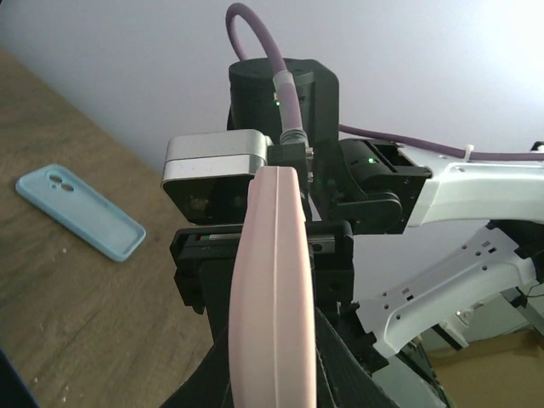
The straight-line distance between the light blue case seen at (52, 187) and the pale pink case seen at (270, 312) is 45.2 centimetres.
Based on the photo, the length of the light blue case seen at (52, 187) is estimated at 15.5 centimetres.
Of the light blue case seen at (52, 187) and the pale pink case seen at (270, 312), the one farther from the camera is the light blue case.
